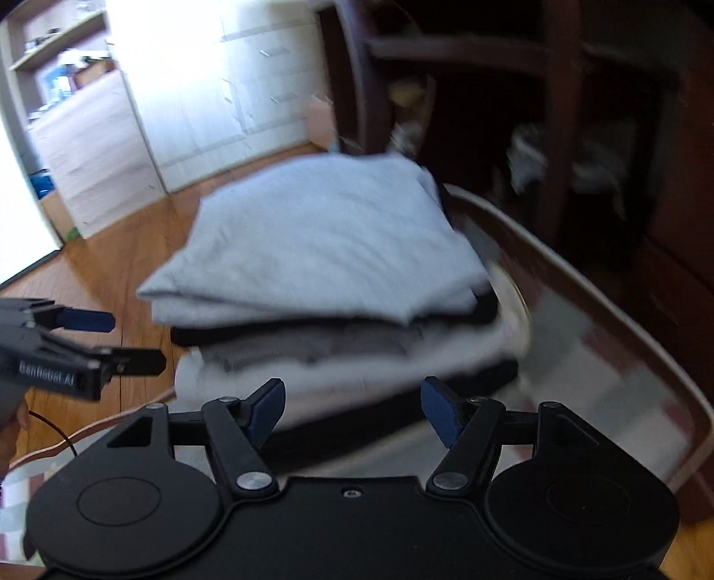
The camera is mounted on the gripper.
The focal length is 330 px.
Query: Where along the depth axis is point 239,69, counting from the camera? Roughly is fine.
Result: 40 in
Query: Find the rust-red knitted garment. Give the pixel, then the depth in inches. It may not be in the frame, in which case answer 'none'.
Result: none
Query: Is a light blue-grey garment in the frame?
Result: yep
